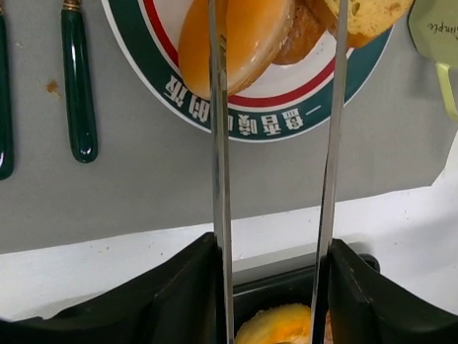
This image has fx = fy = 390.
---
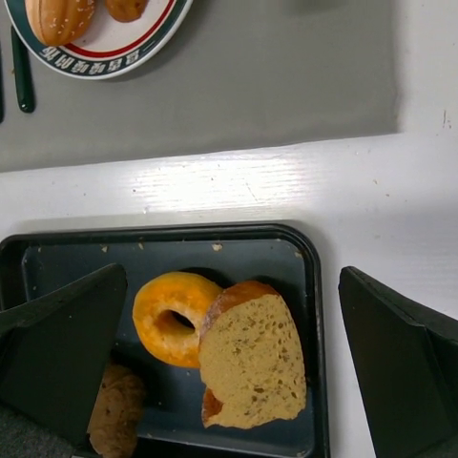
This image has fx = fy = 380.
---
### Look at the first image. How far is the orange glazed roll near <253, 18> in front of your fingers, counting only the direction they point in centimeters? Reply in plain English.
The orange glazed roll near <253, 18>: 10.8 cm.

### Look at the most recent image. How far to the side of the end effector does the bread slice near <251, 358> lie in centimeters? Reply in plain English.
Roughly 1.1 cm right.

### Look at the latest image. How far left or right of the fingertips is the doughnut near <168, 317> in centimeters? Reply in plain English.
6.5 cm left, roughly.

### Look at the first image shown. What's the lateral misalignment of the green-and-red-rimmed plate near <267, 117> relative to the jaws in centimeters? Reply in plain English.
0.8 cm left to line up with the green-and-red-rimmed plate near <267, 117>.

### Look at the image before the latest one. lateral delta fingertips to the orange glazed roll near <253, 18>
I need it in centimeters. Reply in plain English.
Roughly 1.2 cm left.

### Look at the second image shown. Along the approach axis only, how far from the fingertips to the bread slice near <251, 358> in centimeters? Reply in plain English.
2.9 cm along the approach axis.

